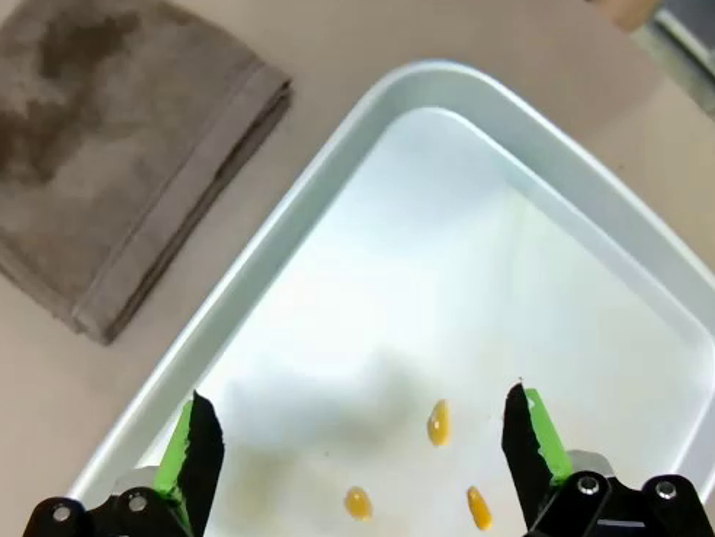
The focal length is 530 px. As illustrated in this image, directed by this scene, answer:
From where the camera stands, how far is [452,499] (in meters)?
0.248

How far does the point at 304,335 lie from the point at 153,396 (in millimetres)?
75

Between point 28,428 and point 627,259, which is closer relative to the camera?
point 28,428

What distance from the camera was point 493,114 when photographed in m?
0.264

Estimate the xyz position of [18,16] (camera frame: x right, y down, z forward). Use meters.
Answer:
(-0.190, -0.140, 0.230)

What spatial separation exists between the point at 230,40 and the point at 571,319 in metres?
0.232

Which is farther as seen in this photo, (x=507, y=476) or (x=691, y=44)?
(x=691, y=44)

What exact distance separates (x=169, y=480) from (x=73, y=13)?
10.01 inches

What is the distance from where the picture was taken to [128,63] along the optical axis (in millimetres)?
239

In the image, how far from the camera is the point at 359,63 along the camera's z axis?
0.889ft

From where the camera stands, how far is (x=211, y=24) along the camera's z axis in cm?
25.0

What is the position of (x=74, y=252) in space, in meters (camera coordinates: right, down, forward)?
(-0.131, -0.006, 0.223)

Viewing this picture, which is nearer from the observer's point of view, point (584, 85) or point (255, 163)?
point (255, 163)

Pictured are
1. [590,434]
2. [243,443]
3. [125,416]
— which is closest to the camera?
[125,416]

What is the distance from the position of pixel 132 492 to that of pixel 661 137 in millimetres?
345

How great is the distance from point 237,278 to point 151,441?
0.087m

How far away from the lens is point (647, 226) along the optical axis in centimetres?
26.7

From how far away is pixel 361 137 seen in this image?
0.811 ft

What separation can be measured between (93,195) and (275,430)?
13.9cm

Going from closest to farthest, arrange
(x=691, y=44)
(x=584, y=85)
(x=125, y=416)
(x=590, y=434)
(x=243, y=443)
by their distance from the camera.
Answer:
(x=125, y=416) → (x=243, y=443) → (x=590, y=434) → (x=584, y=85) → (x=691, y=44)

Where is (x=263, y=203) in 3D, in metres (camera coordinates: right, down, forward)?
(-0.045, -0.032, 0.253)

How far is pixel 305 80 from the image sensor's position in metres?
0.265

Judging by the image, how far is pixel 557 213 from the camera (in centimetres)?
27.6
